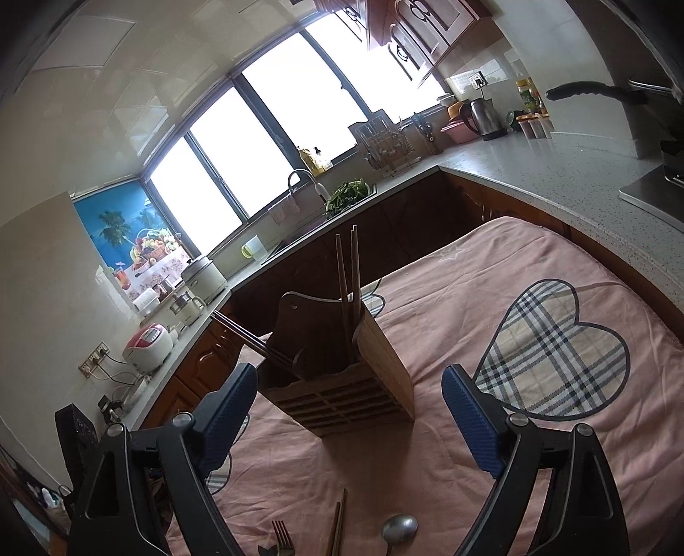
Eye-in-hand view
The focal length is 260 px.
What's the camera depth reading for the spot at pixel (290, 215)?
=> ~1.83 metres
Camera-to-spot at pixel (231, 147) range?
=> ~1.79 metres
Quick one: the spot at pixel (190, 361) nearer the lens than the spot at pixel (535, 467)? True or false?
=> false
